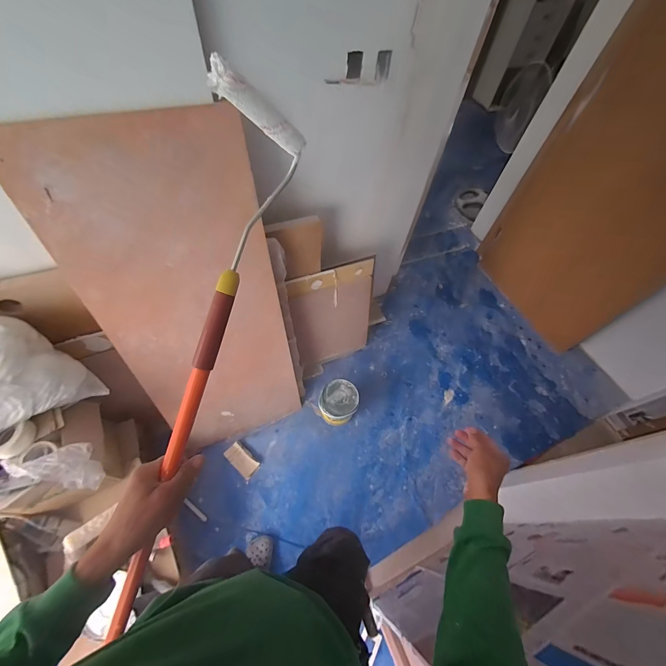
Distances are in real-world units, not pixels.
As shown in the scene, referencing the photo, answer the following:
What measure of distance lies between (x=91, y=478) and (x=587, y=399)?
2.12m

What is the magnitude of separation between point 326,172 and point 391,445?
1.18 m

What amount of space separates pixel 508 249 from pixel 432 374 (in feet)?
3.05

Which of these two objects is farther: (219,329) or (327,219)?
(327,219)

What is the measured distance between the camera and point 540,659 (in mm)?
464

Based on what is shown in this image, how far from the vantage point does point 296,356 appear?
1345 millimetres

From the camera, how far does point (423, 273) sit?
6.304 feet

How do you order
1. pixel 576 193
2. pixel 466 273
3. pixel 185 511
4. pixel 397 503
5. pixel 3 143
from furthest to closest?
pixel 466 273 > pixel 576 193 > pixel 397 503 > pixel 185 511 > pixel 3 143

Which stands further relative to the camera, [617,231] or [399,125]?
[617,231]

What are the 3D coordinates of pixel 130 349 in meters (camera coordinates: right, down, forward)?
(-0.648, 0.053, 0.973)

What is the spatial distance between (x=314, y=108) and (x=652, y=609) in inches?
49.09

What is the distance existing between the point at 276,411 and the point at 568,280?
1.64 meters

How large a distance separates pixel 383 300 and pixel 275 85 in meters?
1.29

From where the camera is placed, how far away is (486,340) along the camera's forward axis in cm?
174.8

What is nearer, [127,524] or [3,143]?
[127,524]

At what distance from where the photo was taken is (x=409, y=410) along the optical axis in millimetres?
1508

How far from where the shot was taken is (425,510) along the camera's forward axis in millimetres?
1309

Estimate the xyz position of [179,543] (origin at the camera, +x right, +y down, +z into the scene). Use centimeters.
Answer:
(-57.2, 78.8, 113.7)

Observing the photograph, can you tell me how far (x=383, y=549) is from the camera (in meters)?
1.23

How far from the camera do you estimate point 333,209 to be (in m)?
1.19

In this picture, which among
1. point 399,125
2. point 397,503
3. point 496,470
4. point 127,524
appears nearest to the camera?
point 127,524

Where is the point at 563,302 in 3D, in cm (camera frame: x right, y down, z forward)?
(123.4, -16.1, 163.3)

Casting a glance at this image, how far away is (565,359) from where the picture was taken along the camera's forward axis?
5.497 ft
